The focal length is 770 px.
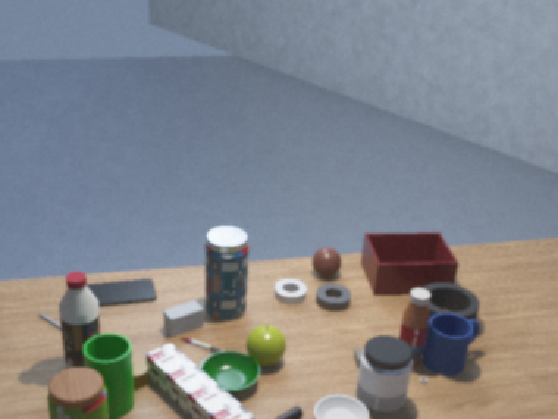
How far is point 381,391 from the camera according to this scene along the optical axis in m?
1.119

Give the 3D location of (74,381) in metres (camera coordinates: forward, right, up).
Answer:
(1.010, -0.275, -0.230)

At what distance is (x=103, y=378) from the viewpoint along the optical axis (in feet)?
3.474

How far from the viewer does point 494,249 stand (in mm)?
1609

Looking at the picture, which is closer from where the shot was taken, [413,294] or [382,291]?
[413,294]

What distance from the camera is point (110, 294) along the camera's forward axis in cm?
136.5

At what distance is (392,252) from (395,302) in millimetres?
139

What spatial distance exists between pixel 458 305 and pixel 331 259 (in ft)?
0.809

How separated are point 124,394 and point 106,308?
0.933ft

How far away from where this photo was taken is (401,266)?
1404 mm

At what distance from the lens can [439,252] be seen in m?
1.505

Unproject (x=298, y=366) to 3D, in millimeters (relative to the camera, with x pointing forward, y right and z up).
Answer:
(1228, 32, -254)

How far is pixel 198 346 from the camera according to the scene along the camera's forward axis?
1.256m

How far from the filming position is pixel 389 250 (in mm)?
1517

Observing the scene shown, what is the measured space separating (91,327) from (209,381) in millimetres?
198

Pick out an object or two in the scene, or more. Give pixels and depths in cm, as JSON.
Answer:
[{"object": "jar", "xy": [78, 412], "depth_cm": 98.4}, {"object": "ball", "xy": [326, 262], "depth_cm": 144.1}, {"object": "mug", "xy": [445, 349], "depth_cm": 120.7}]

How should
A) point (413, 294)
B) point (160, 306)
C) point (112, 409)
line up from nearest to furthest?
point (112, 409), point (413, 294), point (160, 306)

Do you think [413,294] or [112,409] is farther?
[413,294]
